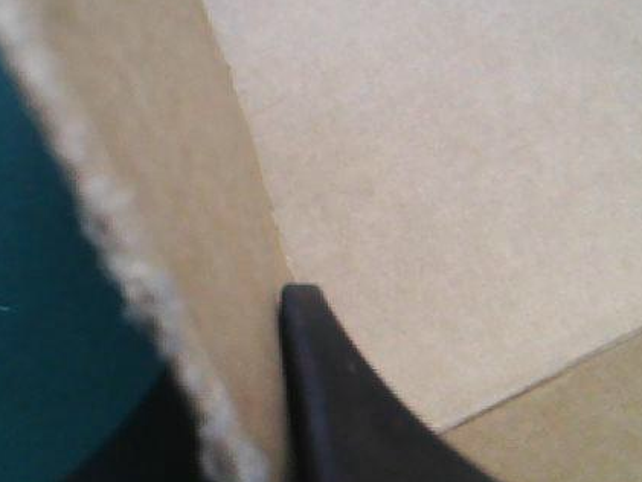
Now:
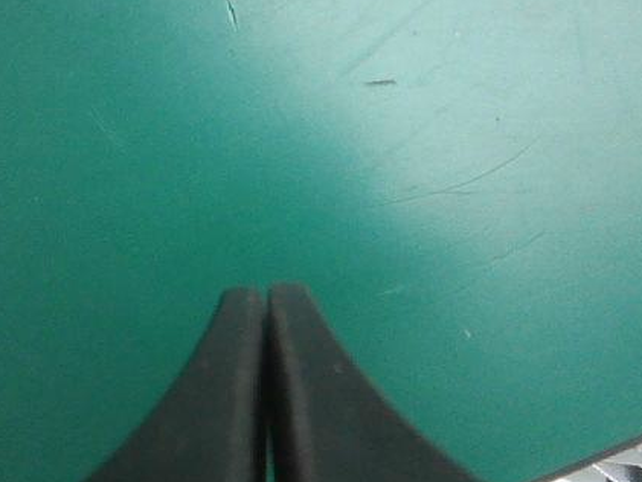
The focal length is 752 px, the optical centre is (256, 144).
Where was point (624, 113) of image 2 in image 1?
out of view
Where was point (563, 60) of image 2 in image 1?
out of view
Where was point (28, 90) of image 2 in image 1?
out of view
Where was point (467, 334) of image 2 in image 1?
out of view
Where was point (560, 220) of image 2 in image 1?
out of view
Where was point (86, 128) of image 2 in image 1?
out of view
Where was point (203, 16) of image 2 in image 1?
out of view
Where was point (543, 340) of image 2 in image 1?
out of view
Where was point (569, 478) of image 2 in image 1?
out of view
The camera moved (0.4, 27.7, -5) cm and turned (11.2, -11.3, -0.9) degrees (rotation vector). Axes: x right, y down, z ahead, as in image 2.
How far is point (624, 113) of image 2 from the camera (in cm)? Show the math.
Same point in image 1: out of view, so can't triangulate
Depth by eye ≈ 21.9 cm
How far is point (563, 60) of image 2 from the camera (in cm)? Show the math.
Same point in image 1: out of view, so can't triangulate
Depth by eye ≈ 22.0 cm
